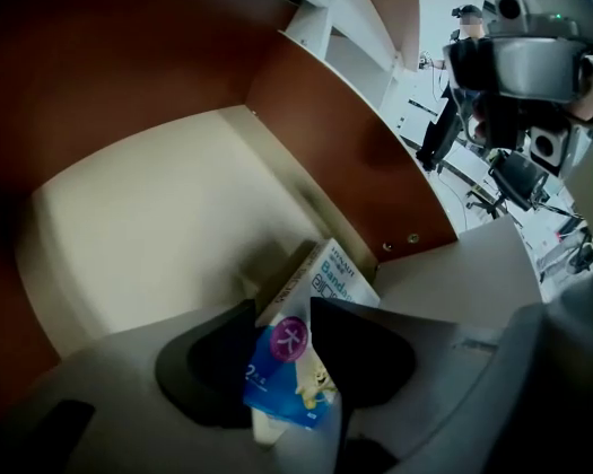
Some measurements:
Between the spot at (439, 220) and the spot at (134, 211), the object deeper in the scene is the spot at (439, 220).
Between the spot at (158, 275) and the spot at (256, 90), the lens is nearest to the spot at (158, 275).
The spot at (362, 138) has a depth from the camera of 13.7 centimetres.
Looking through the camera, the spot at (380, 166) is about 14.6 centimetres away.
